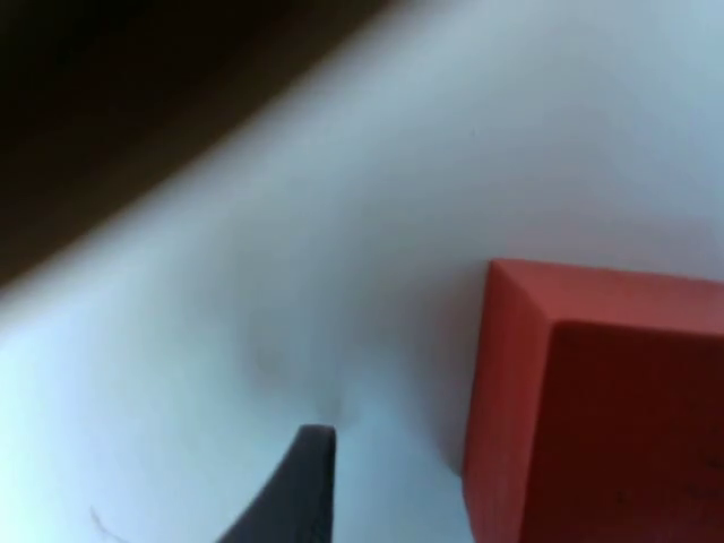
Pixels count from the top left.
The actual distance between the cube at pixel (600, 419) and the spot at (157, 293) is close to 3 in.
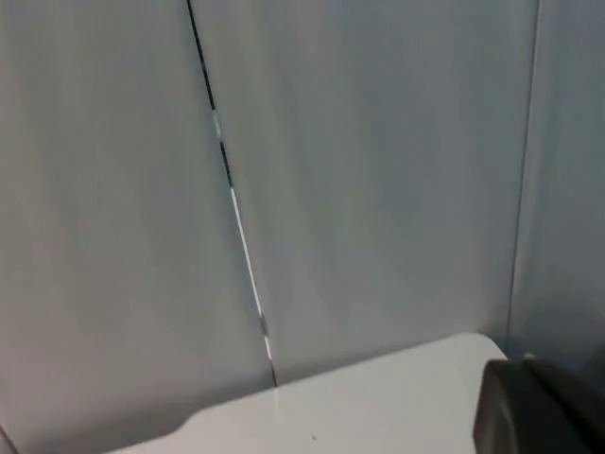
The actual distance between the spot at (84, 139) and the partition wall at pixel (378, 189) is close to 15 in.
